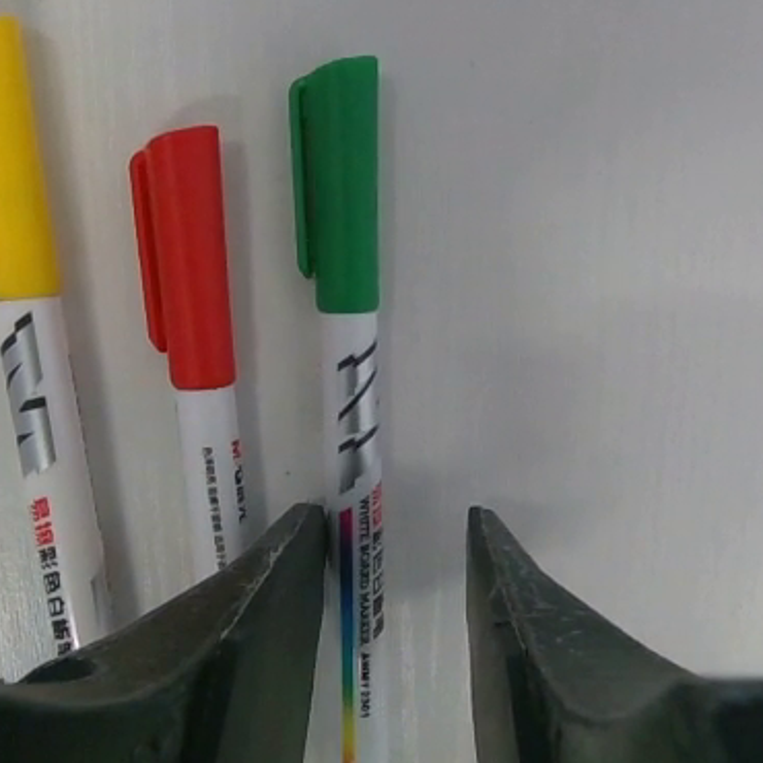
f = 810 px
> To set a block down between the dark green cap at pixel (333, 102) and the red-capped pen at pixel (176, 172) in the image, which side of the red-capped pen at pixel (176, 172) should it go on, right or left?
right
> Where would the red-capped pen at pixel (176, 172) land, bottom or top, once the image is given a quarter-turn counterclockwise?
bottom
